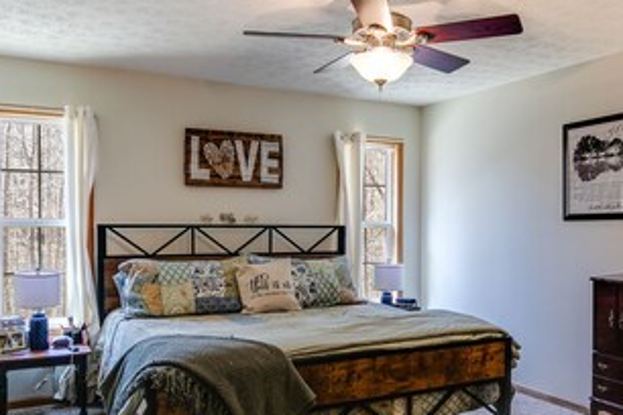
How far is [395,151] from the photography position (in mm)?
6315

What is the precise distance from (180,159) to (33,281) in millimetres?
1488

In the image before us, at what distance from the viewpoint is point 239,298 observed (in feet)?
15.3

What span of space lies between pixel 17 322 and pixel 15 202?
891mm

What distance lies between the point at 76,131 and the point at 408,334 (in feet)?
9.53

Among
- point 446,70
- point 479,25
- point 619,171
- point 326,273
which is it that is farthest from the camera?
point 326,273

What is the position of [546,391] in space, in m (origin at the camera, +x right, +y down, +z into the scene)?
(1.82, 1.43, 4.77)

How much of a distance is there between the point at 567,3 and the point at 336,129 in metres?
2.82

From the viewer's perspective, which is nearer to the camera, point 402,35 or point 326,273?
point 402,35

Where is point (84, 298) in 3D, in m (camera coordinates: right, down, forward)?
(-1.65, 0.67, 4.82)

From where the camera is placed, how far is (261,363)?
3051 millimetres

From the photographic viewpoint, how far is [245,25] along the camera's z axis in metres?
3.88

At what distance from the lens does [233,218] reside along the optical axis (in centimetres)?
548

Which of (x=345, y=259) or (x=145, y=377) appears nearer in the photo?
(x=145, y=377)

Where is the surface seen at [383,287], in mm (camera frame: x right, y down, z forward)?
(643, 704, 5521)

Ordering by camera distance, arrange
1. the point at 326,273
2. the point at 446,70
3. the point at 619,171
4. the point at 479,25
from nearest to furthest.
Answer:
the point at 479,25 → the point at 446,70 → the point at 619,171 → the point at 326,273

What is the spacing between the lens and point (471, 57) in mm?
4456

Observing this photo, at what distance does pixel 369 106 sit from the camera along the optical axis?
20.0 feet

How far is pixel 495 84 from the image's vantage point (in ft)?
17.3

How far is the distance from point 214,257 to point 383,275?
1.45 m

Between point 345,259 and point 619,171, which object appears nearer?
point 619,171

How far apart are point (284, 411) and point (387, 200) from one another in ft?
11.7

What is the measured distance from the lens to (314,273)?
16.4 feet
